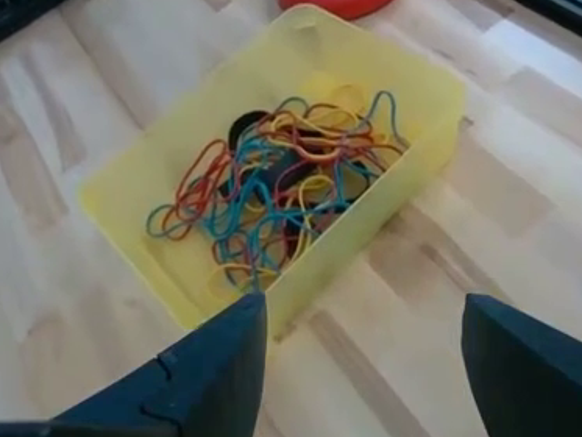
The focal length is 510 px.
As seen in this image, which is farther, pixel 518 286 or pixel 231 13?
pixel 231 13

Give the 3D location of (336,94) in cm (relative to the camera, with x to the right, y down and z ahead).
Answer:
(4.2, -11.3, 46.7)

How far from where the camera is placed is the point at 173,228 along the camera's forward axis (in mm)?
435

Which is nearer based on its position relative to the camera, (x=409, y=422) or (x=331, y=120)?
(x=409, y=422)

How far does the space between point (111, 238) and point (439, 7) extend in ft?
1.216

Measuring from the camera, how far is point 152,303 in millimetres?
409

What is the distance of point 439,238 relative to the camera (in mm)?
368

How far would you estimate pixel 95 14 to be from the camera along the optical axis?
643 millimetres

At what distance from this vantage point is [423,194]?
39.1cm

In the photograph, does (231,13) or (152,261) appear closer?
(152,261)

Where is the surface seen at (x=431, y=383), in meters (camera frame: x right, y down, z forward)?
(0.091, 0.107, 0.319)

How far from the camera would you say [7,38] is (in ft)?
2.194

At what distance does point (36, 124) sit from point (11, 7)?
20.7 centimetres

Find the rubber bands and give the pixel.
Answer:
(280, 175)

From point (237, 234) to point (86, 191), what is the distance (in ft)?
0.401

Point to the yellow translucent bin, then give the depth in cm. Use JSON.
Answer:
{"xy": [166, 245], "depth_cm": 43.4}

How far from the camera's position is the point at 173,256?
16.76 inches

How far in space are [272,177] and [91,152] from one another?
0.703ft

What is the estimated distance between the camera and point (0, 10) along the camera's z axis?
680 millimetres
